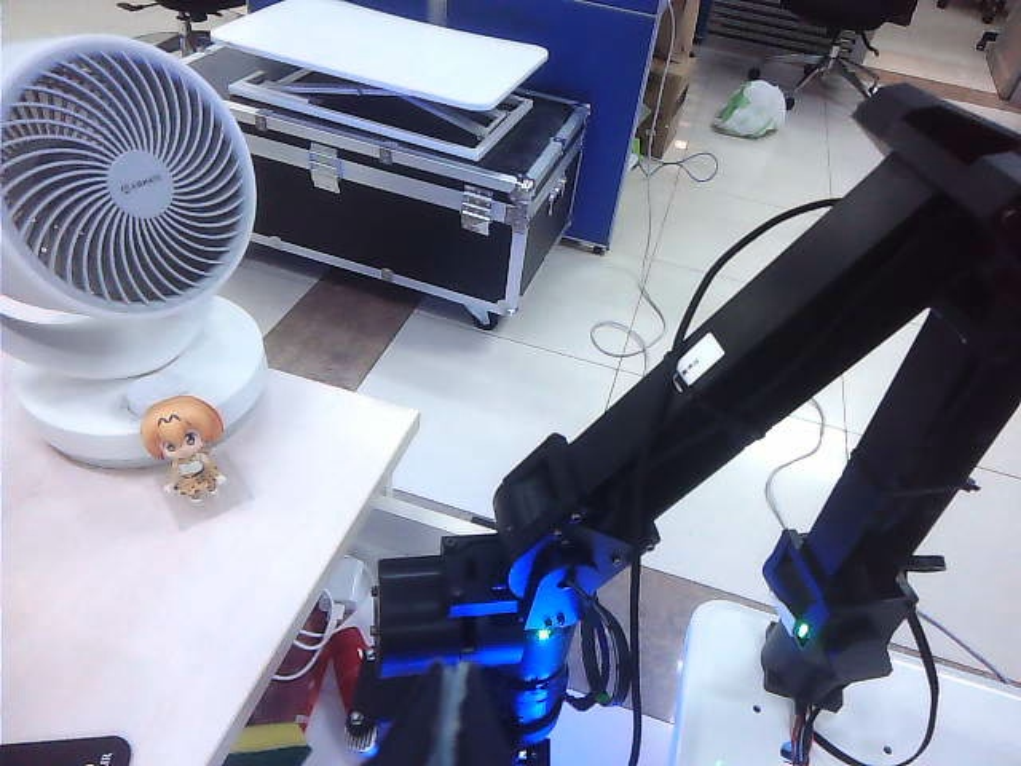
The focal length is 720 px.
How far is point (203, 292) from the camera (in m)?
0.569
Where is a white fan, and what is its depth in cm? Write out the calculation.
Pixel: (130, 179)
Endpoints: (114, 36), (140, 463)
Size in the image = √((140 − 114)² + (463 − 36)²) = 428 px
Actual size ≈ 32.8 cm
Distance = focal length × actual size / size in the image = 720 × 32.8 / 428 = 55.2 cm
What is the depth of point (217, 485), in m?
0.622
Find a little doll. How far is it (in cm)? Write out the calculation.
Pixel: (182, 426)
Endpoints: (167, 399), (211, 493)
Size in the image = √((211 − 167)² + (493 − 399)²) = 104 px
Actual size ≈ 8.7 cm
Distance = focal length × actual size / size in the image = 720 × 8.7 / 104 = 60.2 cm
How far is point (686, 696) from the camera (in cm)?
53.1
